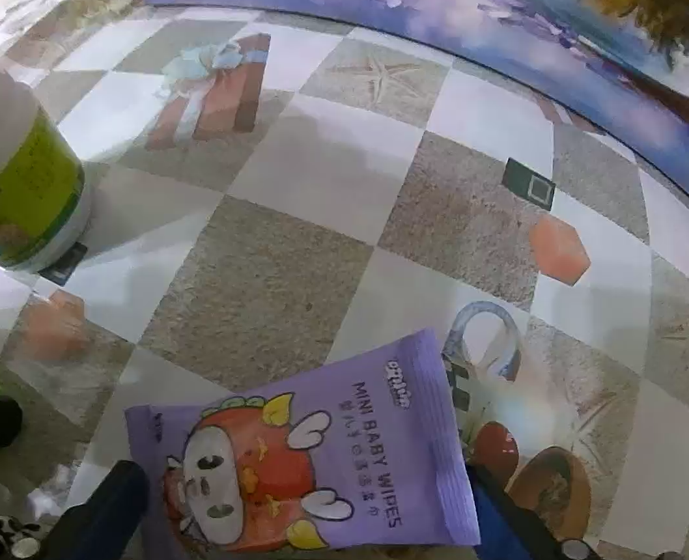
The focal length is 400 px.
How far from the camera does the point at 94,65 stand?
0.639 feet

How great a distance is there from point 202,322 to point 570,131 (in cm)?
20.8

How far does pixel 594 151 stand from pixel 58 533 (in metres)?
0.27

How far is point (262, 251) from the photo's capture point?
140mm

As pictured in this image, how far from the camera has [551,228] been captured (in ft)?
0.51

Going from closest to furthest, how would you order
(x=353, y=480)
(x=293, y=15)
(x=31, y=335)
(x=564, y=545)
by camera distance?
(x=564, y=545), (x=353, y=480), (x=31, y=335), (x=293, y=15)

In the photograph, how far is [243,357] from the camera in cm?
12.4

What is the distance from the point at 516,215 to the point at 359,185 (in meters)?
0.07

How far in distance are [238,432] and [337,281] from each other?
6.1 centimetres

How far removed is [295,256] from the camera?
14.0cm

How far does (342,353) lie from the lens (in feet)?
0.41

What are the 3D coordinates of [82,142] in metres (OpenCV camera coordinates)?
(-0.128, -0.077, 0.164)

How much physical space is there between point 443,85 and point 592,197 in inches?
3.60

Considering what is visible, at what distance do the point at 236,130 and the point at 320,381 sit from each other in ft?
0.39

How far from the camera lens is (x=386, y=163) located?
0.526ft

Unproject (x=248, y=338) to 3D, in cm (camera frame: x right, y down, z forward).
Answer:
(-3.1, 1.9, 12.6)

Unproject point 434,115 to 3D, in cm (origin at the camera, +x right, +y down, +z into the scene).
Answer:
(4.4, -7.9, 17.6)

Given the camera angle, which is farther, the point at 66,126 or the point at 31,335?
the point at 66,126

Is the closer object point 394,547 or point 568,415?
point 394,547

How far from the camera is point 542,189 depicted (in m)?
0.16

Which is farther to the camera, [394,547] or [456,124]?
[456,124]

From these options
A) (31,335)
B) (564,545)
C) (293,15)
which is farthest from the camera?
(293,15)

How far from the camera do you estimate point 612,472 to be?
113 mm
